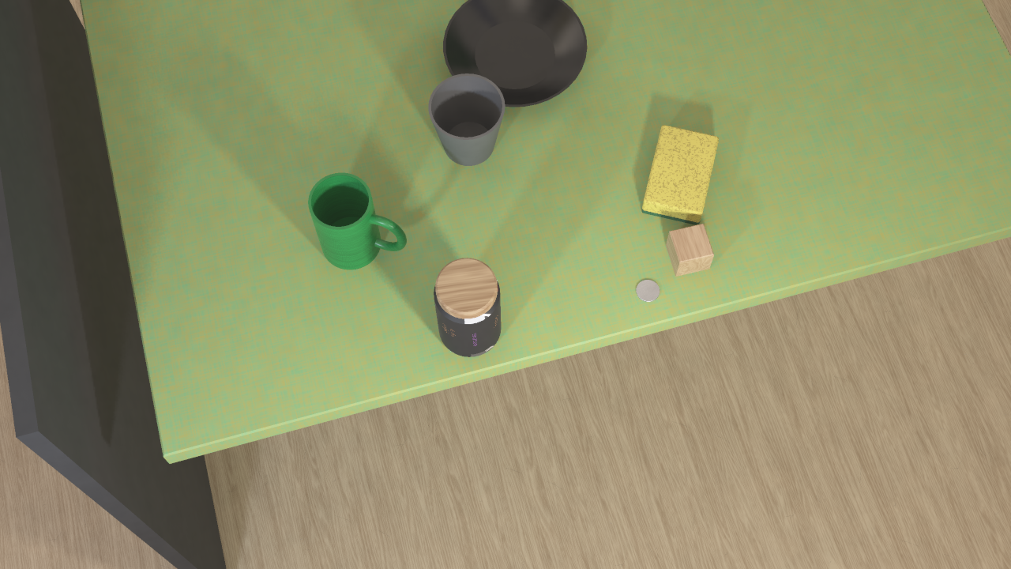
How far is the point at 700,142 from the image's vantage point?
1.434 meters

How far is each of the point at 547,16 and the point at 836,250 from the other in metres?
0.431

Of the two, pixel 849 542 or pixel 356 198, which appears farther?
pixel 849 542

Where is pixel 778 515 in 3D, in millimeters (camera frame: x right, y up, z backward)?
(418, -354, -1982)

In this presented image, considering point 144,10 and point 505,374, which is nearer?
point 144,10

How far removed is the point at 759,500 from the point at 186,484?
85.8 centimetres

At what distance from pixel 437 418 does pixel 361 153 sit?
2.254 ft

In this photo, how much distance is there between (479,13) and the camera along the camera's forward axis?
1521mm

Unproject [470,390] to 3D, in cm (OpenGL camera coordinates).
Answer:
(-5.6, -17.0, -206.4)

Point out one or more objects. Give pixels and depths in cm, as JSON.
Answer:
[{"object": "mug", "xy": [344, 209], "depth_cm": 141.1}, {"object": "cup", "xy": [467, 117], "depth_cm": 146.8}]

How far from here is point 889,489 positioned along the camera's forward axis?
199.7cm

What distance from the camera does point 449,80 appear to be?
1408mm

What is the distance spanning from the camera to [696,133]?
4.720 feet

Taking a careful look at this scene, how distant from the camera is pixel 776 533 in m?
1.970

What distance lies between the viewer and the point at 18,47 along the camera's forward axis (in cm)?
147.2

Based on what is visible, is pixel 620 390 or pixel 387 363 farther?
pixel 620 390

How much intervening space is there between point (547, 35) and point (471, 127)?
152 mm

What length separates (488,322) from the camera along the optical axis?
129.1cm
